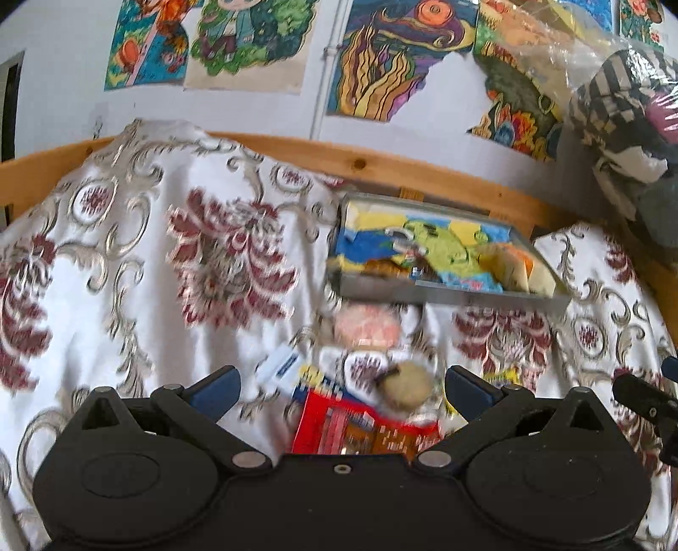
The picture puts the grey tray at a depth of 15 in.
For the pink round packet at x=367, y=326, the width is 3 in.
Looking at the pink round packet at x=367, y=326 and the tan round snack, the camera sits closer to the tan round snack.
The distance between the lens and the red packet at x=360, y=428 is 10 in.
As far as I can tell, the patterned bedspread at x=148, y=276 is 10 in from the camera.
The gold wrapper and the white-and-blue sachet differ in depth, and the closer of them is the white-and-blue sachet.
